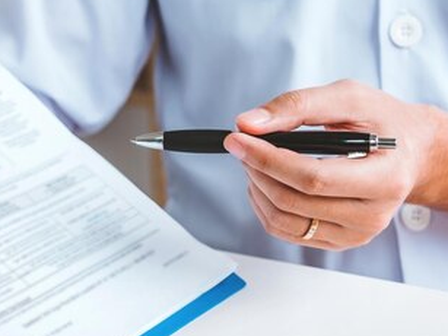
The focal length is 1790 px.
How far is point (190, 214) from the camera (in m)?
1.30
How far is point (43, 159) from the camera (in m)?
1.06
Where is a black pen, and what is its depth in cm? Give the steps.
Position in the image: (279, 140)
Edge pixels: (133, 140), (393, 143)
Span in the image = sqrt((393 - 133)^2 + (143 - 140)^2) = 260 px
Real span ≈ 14.4 cm
Depth = focal length * real span / span in the image = 1790 * 14.4 / 260 = 99.1 cm
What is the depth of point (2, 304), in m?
0.96
